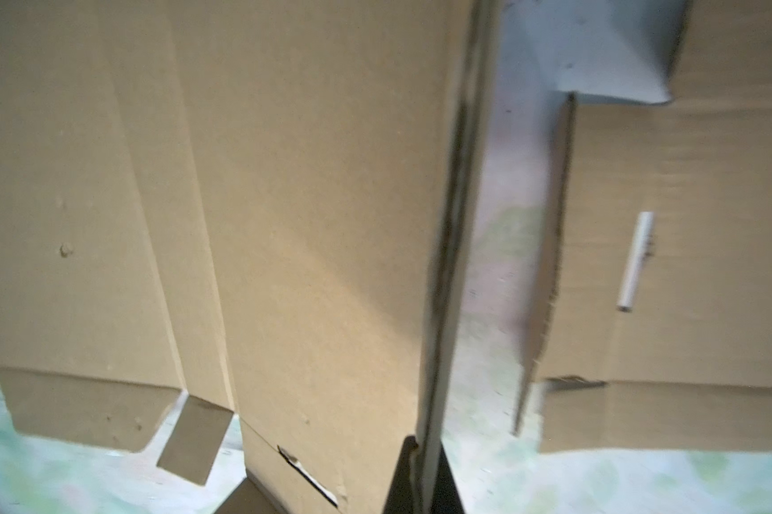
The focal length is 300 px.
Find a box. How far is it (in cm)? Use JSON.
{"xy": [707, 368], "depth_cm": 19.9}
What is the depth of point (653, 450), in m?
0.23
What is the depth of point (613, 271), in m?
0.18
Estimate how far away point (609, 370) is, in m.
0.20
